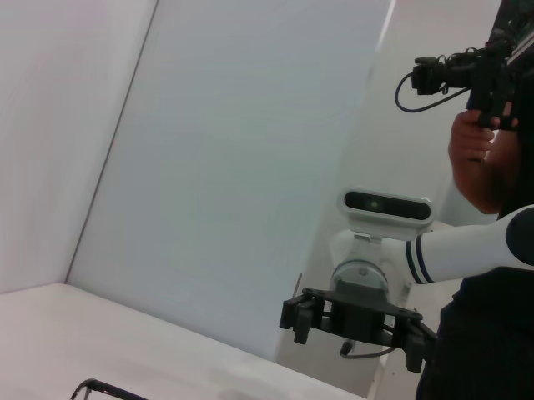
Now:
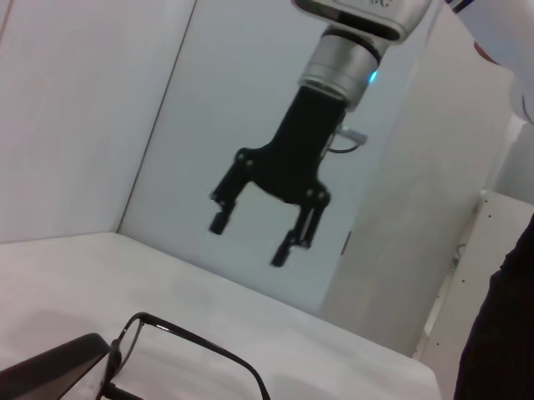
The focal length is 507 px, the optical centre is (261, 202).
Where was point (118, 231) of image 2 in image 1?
[66, 280]
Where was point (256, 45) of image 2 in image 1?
[203, 93]
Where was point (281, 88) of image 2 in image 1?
[229, 135]
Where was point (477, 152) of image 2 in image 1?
[421, 183]
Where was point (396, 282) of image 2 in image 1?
hidden
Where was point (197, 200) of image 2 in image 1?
[148, 246]
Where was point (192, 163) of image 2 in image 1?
[142, 210]
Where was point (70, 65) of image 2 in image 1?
[13, 122]
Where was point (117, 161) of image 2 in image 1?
[64, 211]
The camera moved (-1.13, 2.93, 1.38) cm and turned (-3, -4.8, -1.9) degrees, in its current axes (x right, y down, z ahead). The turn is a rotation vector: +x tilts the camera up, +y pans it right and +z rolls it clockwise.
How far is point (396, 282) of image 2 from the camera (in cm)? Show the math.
In image 1: hidden, so can't triangulate
Estimated depth: about 183.2 cm
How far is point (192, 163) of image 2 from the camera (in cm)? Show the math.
In image 1: (142, 210)
Lens distortion: small
Corrected for the turn = (142, 210) rotated by (3, 4.8, 1.9) degrees = (186, 180)
Shift in y = 180 - 163 = 17 px
Pixels from centre = 180 - 202 = -22 px
Depth = (focal length * move down - pixels from centre * move ahead) / shift = (507 * 2.93 - (-22) * 1.38) / 17 = (1485.51 - (-30.36)) / 17 = 1515.87 / 17 = 89.2 cm
